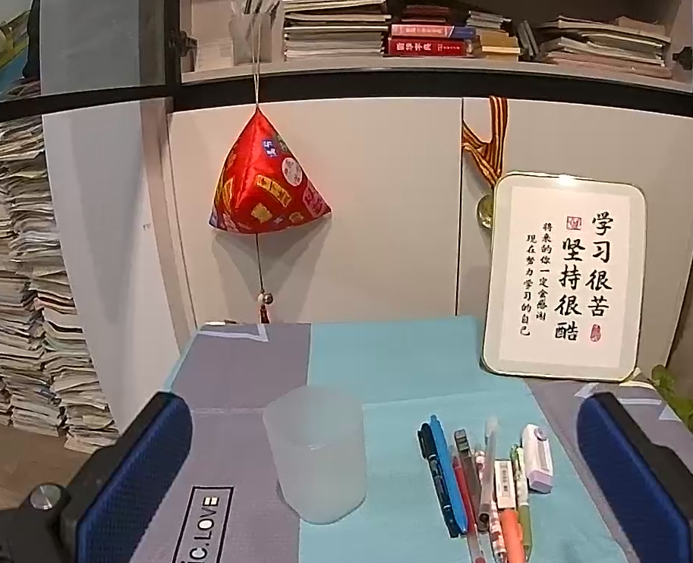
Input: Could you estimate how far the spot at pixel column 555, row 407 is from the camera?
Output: around 456 mm
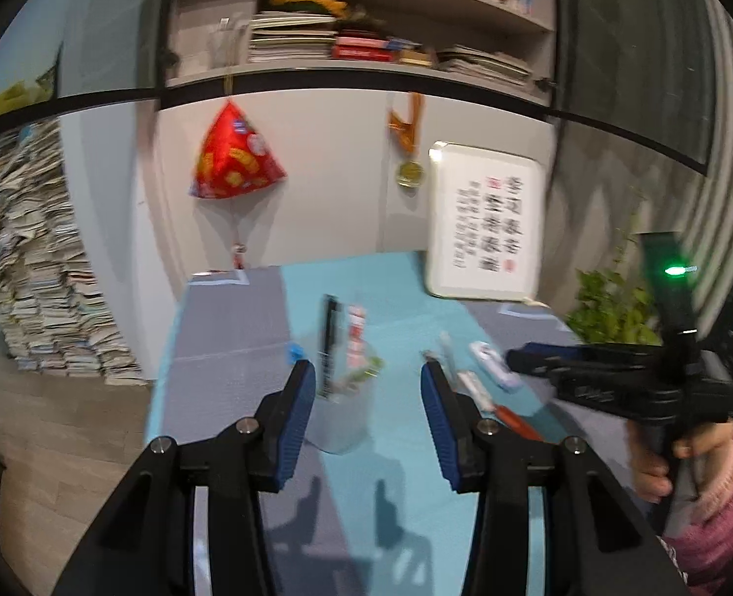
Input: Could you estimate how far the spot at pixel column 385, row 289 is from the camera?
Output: around 468 mm
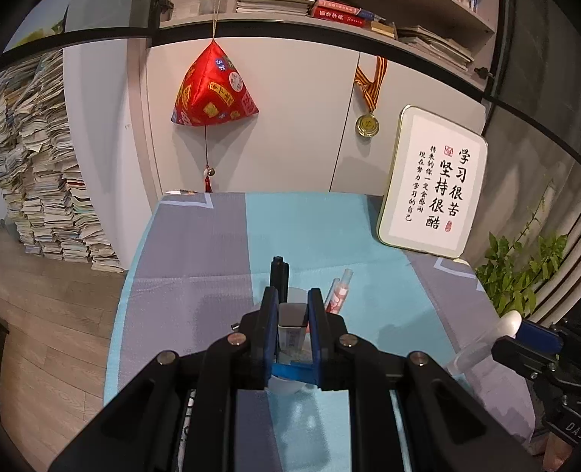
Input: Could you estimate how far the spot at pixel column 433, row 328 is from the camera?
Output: around 258 mm
